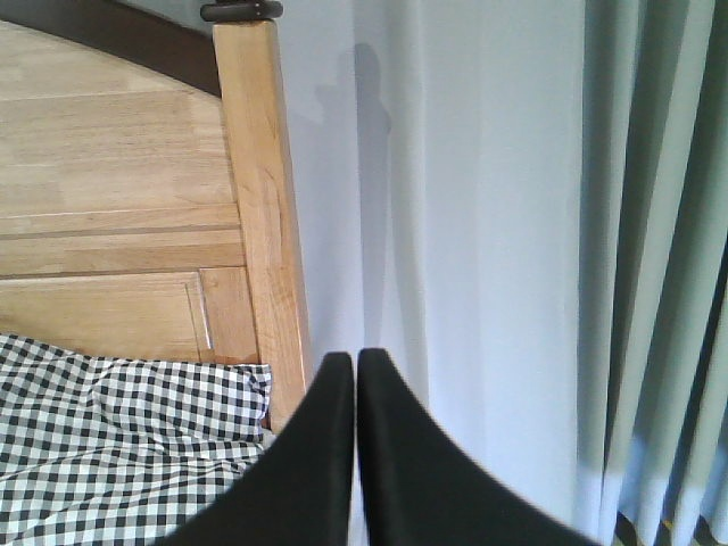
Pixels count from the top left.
[request] Report the depth value at pixel (85, 84). A rough figure will do. Say it as you would aloud.
[reply] Sixty-seven centimetres.
[request] Is pixel (627, 382) more remote from the camera than pixel (313, 75)?
[reply] Yes.
[request] How far is pixel (206, 340) from me, looking through this camera? A rough figure will do. Say it as you would aloud.
[reply] Seventy-four centimetres.
[request] I want to know how far pixel (75, 272) is from the camera. A rough figure will do. Say it as you would aloud.
[reply] Seventy-five centimetres.
